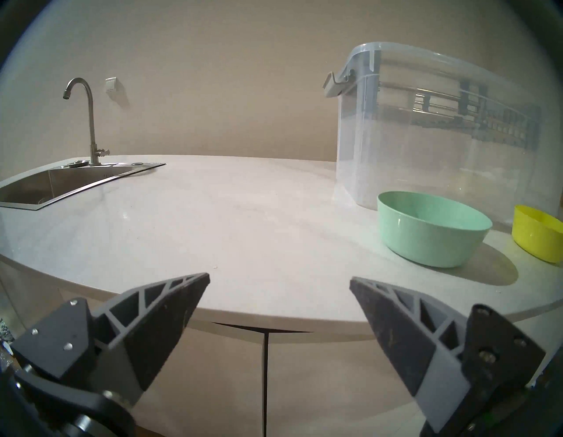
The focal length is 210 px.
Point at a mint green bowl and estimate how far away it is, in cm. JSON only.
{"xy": [434, 231], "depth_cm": 16.5}
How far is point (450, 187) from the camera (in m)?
0.306
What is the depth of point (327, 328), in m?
0.128
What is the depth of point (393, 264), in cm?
19.1
